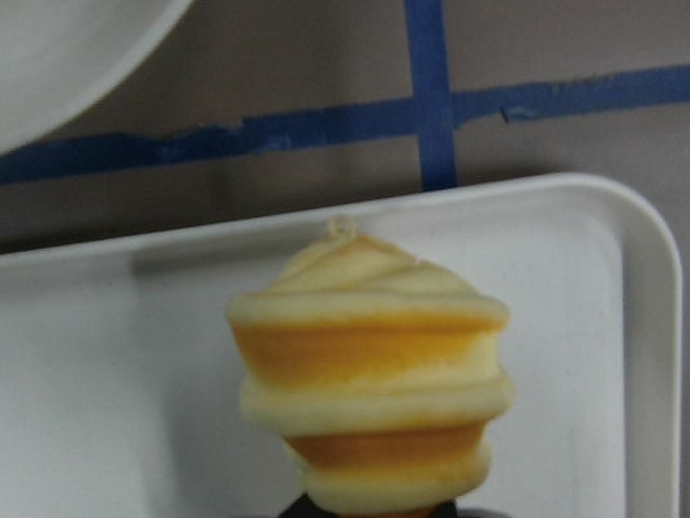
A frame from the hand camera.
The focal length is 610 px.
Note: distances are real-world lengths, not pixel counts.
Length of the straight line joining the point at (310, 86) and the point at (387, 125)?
~0.023 metres.
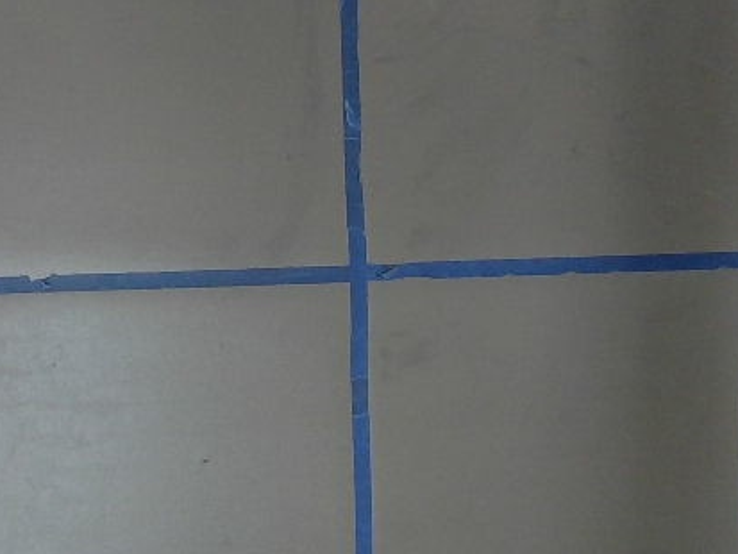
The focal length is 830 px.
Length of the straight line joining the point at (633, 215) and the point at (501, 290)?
~0.086 metres.
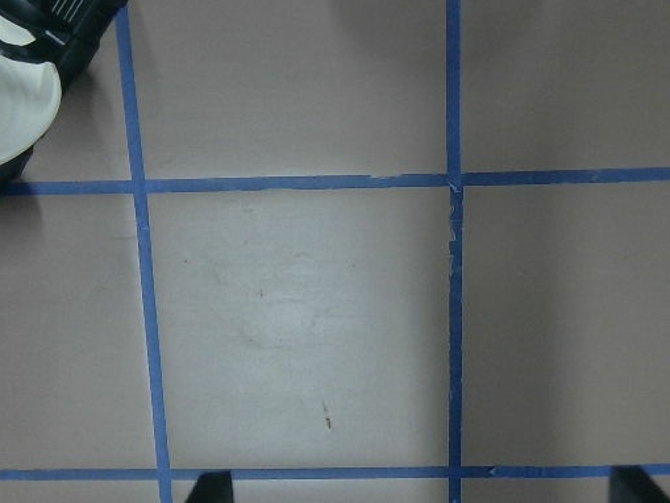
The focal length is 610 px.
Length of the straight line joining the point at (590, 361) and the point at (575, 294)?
~0.057 metres.
